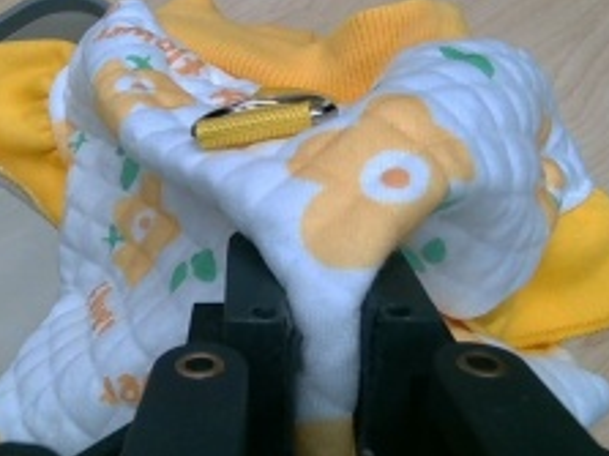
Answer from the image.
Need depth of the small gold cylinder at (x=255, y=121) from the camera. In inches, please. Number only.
4.2
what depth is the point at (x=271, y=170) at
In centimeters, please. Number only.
9.4
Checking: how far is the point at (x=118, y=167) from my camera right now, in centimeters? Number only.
15.7
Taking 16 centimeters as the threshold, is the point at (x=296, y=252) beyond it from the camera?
No.
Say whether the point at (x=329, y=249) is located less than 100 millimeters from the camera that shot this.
Yes.
